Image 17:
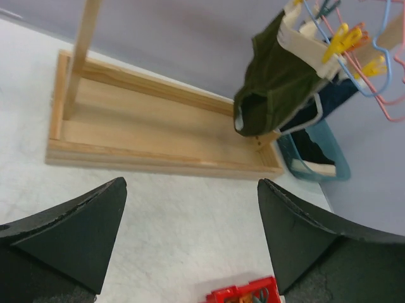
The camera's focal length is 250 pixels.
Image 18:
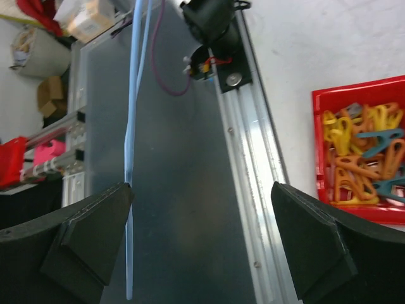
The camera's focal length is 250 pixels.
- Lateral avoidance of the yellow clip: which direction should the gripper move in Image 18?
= left
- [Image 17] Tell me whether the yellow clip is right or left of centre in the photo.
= right
